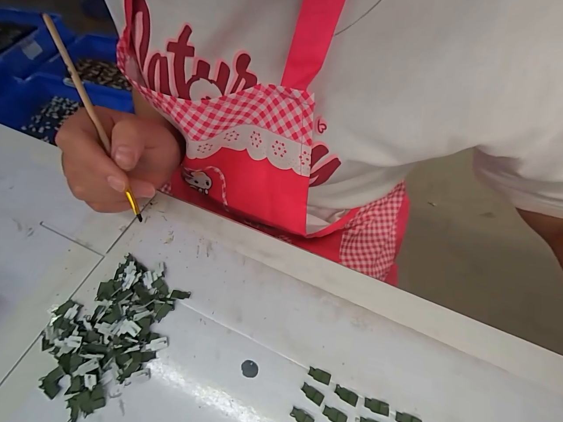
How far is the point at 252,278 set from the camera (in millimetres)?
214

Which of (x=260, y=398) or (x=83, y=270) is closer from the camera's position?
(x=260, y=398)

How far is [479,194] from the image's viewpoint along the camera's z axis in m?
1.120

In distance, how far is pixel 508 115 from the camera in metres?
0.153

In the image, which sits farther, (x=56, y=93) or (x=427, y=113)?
(x=56, y=93)

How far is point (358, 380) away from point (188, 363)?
0.116 m

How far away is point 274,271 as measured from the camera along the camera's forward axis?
21.6 cm

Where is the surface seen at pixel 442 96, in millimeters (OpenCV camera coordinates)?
(95, -67, 159)

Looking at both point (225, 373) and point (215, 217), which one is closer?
point (225, 373)

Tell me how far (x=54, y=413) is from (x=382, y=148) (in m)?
0.277

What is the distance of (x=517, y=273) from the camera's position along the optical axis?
0.939 meters

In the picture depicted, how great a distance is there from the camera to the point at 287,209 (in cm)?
25.6

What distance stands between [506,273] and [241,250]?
1.129m

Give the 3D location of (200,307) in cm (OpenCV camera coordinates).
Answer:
(-6.2, 7.4, 20.4)

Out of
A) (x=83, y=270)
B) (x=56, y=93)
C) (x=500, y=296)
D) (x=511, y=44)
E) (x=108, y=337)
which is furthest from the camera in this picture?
(x=500, y=296)

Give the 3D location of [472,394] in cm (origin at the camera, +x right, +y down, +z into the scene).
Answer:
(12.1, 11.6, 16.9)

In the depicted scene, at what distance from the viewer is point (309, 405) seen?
168 millimetres

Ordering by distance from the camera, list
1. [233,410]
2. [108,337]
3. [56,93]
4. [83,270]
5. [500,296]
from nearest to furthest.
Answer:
[233,410] → [108,337] → [83,270] → [56,93] → [500,296]

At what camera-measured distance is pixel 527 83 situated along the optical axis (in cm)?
14.6

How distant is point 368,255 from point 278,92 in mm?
255

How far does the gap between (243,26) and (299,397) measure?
0.254 meters

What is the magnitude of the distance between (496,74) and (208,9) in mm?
187

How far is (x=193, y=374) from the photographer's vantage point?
181 mm
